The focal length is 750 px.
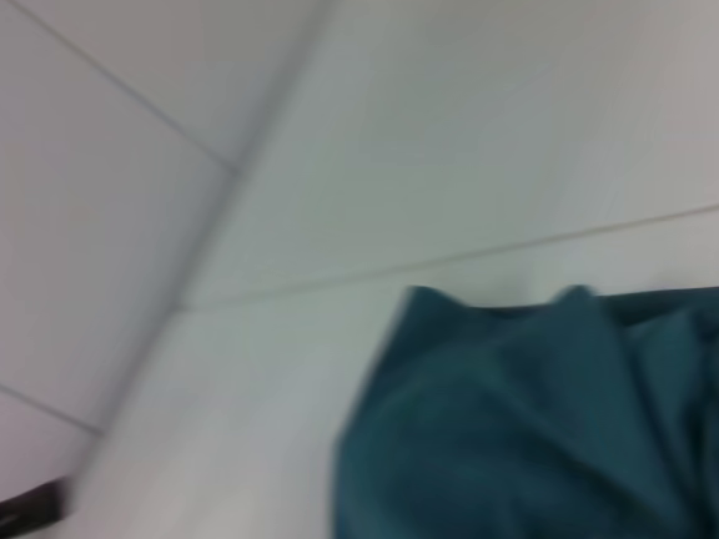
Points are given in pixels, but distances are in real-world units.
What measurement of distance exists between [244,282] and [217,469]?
0.221m

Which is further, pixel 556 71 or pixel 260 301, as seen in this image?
pixel 260 301

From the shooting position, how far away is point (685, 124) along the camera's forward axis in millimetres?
471

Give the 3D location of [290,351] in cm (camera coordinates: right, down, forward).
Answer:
(-6.0, 7.1, 65.0)

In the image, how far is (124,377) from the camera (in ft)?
2.876

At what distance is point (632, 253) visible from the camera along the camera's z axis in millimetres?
444

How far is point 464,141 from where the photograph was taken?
2.085 feet

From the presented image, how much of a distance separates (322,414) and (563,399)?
9.34 inches

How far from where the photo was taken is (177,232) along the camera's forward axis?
97.7 centimetres

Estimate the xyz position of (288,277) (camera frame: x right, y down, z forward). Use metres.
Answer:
(-0.068, 0.008, 0.724)

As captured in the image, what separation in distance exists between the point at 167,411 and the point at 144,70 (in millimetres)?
453

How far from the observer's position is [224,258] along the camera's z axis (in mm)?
858

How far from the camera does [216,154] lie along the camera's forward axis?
1019mm

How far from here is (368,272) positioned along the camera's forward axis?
0.631 meters

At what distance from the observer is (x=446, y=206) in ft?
1.980

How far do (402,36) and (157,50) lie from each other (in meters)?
0.334

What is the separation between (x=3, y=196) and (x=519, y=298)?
62.2 centimetres

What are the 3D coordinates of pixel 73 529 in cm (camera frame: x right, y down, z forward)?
(-28.5, 25.9, 75.2)

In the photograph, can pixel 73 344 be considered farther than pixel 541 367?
Yes

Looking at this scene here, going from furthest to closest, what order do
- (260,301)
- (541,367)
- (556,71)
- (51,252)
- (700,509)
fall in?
1. (51,252)
2. (260,301)
3. (556,71)
4. (541,367)
5. (700,509)

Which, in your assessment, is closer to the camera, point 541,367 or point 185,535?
point 541,367

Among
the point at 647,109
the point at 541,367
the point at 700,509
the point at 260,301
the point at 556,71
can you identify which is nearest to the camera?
the point at 700,509

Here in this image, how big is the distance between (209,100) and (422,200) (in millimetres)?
490
